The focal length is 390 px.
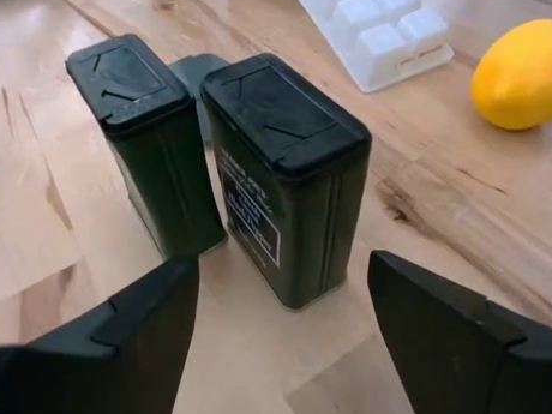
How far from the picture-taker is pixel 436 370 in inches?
3.08

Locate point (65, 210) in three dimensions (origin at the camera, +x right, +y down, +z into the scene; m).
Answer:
(-0.112, 0.002, 0.200)

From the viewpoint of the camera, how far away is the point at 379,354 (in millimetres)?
149

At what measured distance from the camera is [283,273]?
0.466 feet

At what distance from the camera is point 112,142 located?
4.77 inches

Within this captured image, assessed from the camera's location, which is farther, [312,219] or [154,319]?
[312,219]

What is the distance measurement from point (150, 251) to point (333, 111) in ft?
0.373

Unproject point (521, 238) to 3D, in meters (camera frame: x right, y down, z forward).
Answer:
(0.109, 0.014, 0.179)

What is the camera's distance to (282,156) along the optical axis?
102mm

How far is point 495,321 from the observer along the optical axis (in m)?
0.068

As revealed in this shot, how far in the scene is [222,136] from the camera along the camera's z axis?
0.411ft

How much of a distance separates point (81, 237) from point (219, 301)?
8.1cm

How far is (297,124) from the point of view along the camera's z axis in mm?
110

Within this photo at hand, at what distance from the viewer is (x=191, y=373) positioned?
0.480 feet

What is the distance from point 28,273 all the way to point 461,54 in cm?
29.8

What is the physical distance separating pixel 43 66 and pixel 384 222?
28.5cm

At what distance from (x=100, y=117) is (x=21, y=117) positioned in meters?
0.184

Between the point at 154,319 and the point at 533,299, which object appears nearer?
the point at 154,319

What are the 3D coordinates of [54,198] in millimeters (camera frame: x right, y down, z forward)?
(-122, -5, 206)

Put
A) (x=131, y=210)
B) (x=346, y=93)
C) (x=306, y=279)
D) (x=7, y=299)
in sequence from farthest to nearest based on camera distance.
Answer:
(x=346, y=93)
(x=131, y=210)
(x=7, y=299)
(x=306, y=279)

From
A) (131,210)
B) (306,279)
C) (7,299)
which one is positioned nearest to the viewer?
(306,279)

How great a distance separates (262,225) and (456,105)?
0.552 feet

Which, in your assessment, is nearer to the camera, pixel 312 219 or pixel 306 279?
pixel 312 219
